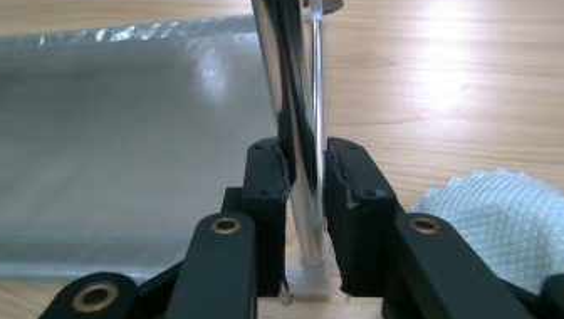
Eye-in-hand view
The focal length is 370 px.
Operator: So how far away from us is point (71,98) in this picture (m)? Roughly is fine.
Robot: 0.30m
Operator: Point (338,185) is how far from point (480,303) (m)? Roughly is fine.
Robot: 0.04m
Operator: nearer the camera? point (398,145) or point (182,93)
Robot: point (398,145)
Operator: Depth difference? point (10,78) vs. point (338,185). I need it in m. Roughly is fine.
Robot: 0.25m
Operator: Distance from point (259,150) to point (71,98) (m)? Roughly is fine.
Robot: 0.26m
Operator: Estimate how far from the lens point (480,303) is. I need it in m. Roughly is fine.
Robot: 0.05m
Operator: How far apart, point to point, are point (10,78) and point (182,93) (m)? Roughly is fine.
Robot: 0.18m
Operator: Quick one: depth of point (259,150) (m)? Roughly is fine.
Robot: 0.10m
